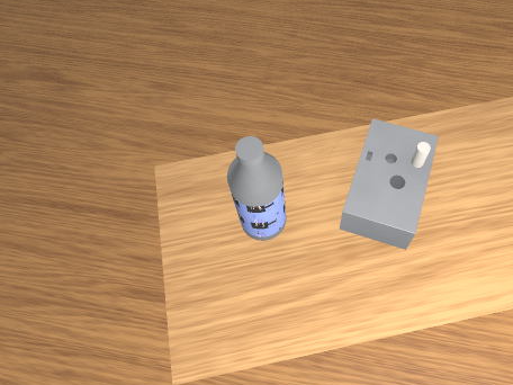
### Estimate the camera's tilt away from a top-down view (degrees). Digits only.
26

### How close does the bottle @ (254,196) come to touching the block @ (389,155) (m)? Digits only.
0.076

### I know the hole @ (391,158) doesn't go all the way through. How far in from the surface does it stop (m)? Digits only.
0.015

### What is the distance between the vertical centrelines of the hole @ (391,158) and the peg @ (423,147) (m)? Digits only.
0.035

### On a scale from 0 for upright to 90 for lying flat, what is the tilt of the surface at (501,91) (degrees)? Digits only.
90

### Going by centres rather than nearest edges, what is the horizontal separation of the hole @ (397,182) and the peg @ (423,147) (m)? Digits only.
0.042

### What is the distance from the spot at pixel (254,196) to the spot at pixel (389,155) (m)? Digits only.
0.220

